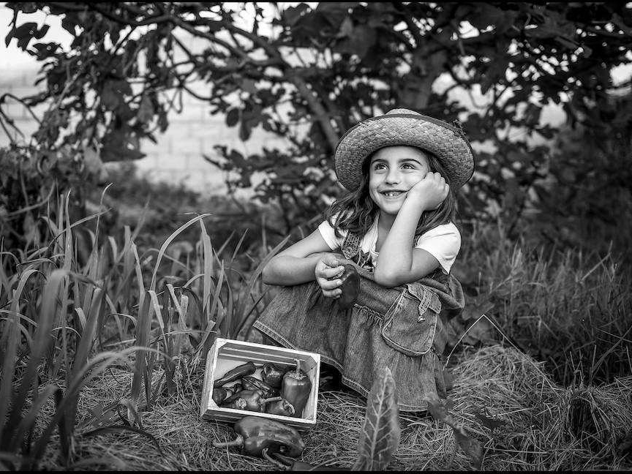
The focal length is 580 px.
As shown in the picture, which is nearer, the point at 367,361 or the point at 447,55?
the point at 367,361

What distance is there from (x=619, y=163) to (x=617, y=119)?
1.26 meters

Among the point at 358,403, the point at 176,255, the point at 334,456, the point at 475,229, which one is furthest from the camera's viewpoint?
the point at 475,229

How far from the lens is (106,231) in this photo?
312cm

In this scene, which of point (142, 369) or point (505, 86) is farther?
point (505, 86)

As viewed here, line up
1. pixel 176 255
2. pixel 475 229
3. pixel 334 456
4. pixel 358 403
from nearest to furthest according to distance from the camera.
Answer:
pixel 334 456 → pixel 358 403 → pixel 176 255 → pixel 475 229

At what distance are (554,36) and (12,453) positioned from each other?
7.14 ft

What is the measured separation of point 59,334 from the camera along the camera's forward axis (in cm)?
196

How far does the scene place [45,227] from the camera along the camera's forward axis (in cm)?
278

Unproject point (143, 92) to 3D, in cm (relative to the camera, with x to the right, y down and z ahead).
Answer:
(-84, -70, 281)

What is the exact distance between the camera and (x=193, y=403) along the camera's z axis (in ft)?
5.61

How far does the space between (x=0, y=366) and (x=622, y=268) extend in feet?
9.83

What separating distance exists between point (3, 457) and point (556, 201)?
3362mm

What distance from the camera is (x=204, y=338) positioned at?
1.81m

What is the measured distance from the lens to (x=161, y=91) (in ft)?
9.60

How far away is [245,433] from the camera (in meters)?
1.47

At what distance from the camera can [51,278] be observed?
1175mm

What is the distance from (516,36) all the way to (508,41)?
0.13ft

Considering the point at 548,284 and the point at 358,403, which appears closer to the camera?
the point at 358,403

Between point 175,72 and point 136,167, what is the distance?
2.81 meters

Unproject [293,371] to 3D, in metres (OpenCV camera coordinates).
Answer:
(-0.07, 0.40, 1.71)

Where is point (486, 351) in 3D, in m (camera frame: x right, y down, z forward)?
(0.66, 0.44, 2.23)

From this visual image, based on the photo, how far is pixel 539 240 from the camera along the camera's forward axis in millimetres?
3123
